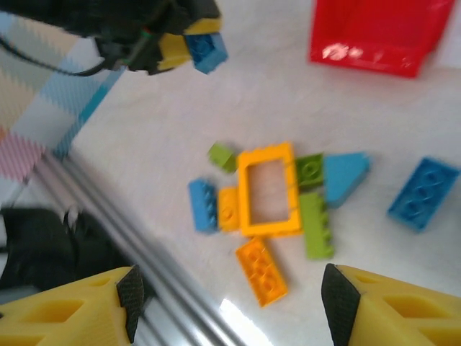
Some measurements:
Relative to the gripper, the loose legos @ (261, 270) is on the right.
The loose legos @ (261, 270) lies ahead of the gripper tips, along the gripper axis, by 15.3 cm.
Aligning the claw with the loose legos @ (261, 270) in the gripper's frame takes 3.3 cm to the right and 14.8 cm down.
